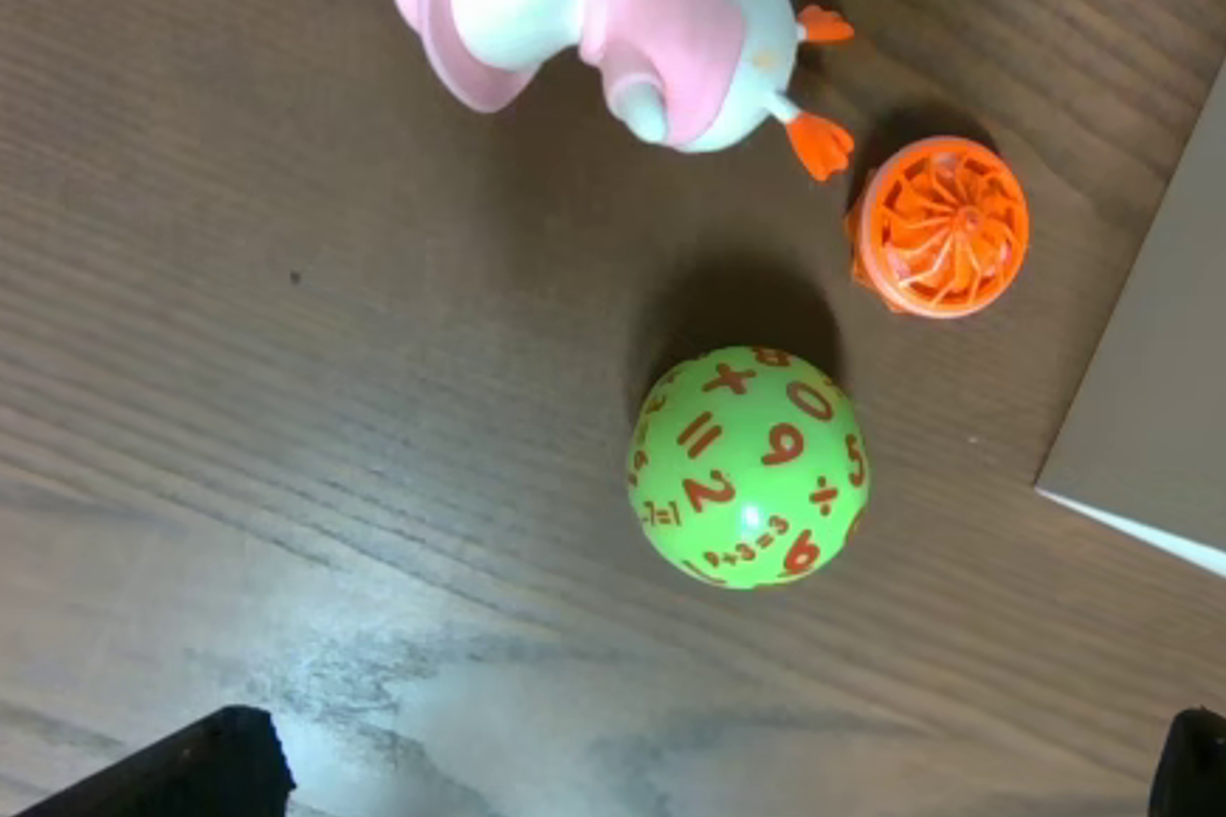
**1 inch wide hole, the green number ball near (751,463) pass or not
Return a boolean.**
false

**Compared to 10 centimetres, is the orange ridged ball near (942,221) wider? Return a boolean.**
false

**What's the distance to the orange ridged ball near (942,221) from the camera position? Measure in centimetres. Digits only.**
26.3

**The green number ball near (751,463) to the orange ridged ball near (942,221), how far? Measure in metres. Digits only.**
0.098

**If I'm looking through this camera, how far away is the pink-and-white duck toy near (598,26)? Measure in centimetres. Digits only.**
22.3

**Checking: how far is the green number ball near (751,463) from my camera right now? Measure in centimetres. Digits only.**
22.1

